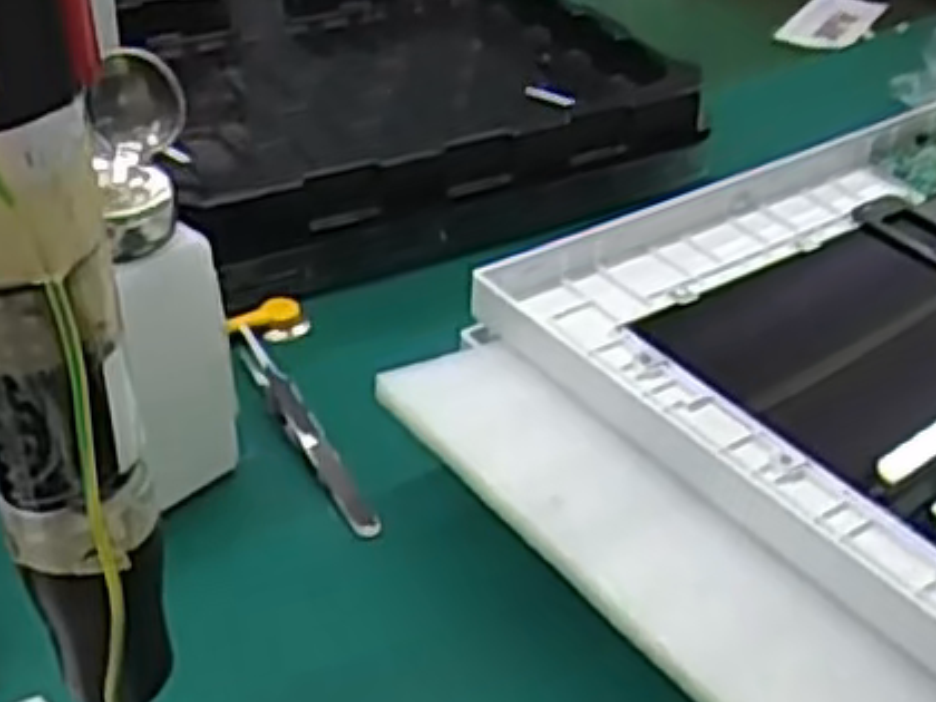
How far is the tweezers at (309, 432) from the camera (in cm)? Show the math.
Edges: (239, 327), (372, 538)
Actual size across the view ≈ 9.6 cm
Size in pixels = √((372 − 239)² + (538 − 327)²) = 249 px
Focal length ≈ 1340 px
Distance from the camera = focal length × actual size / size in pixels = 1340 × 9.6 / 249 = 51.7 cm
